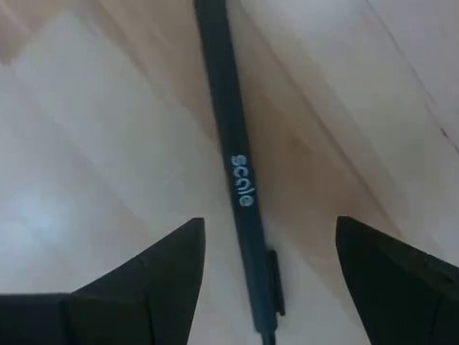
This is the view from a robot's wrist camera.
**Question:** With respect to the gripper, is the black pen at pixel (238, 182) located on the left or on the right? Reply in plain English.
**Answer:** Looks like left.

